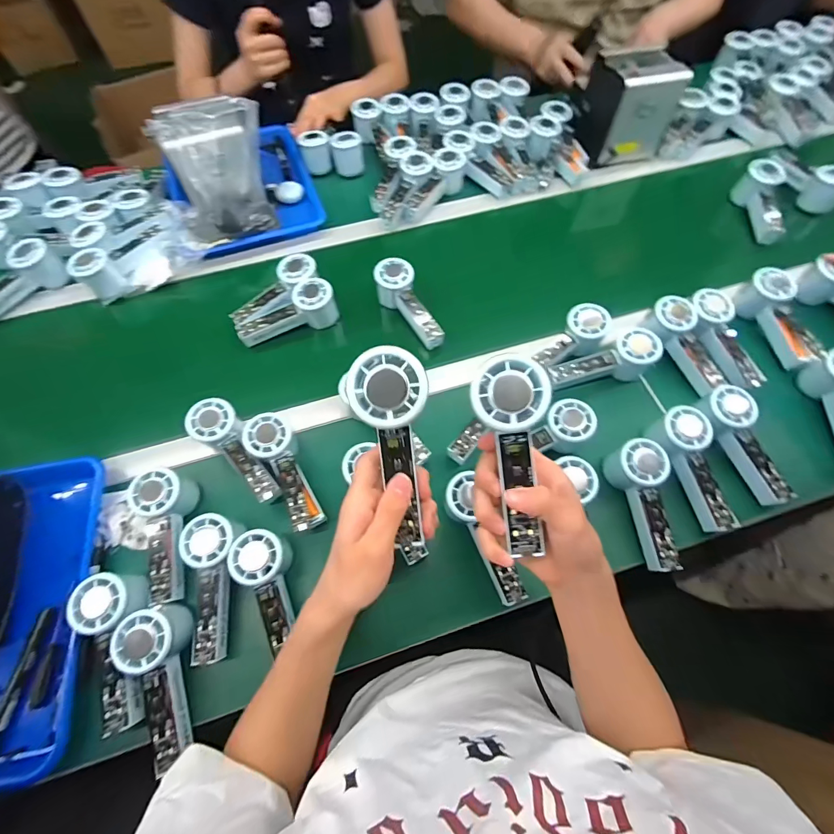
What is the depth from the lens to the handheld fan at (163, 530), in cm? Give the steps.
Opposite edges: (155, 469), (184, 598)
Real size parallel to the image plane ≈ 15.3 cm
Apparent size = √((184 - 155)² + (598 - 469)²) = 132 px
Focal length ≈ 400 px
Depth = focal length · real size / apparent size = 400 · 15.3 / 132 = 46.4 cm
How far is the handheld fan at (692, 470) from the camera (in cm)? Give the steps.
Opposite edges: (667, 411), (736, 528)
Real size parallel to the image plane ≈ 16.8 cm
Apparent size = √((736 - 667)² + (528 - 411)²) = 136 px
Depth = focal length · real size / apparent size = 400 · 16.8 / 136 = 49.4 cm
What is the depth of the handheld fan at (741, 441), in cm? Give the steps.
Opposite edges: (717, 387), (783, 504)
Real size parallel to the image plane ≈ 17.0 cm
Apparent size = √((783 - 717)² + (504 - 387)²) = 134 px
Depth = focal length · real size / apparent size = 400 · 17.0 / 134 = 50.7 cm
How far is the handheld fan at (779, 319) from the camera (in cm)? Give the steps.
Opposite edges: (750, 279), (818, 358)
Real size parallel to the image plane ≈ 15.4 cm
Apparent size = √((818 - 750)² + (358 - 279)²) = 104 px
Depth = focal length · real size / apparent size = 400 · 15.4 / 104 = 59.2 cm
